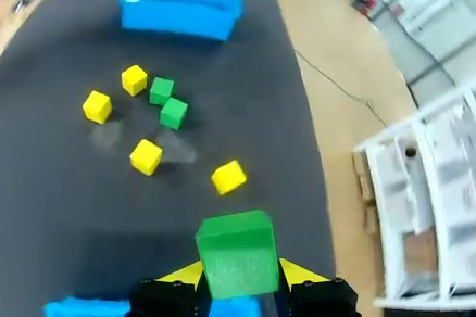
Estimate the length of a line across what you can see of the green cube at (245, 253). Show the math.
Real size ≈ 3.8 cm
Edge pixels: (202, 261), (275, 249)
Apparent size = √((275 − 202)² + (261 − 249)²) = 74 px
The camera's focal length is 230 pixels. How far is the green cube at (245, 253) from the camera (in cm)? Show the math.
Distance from the camera = focal length × real size ÷ apparent size = 230 × 3.8 ÷ 74 = 11.8 cm
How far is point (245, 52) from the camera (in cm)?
41.3
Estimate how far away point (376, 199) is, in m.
1.341
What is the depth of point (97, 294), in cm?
21.1
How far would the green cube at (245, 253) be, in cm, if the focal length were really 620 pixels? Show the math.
Distance from the camera = focal length × real size ÷ apparent size = 620 × 3.8 ÷ 74 = 31.8 cm
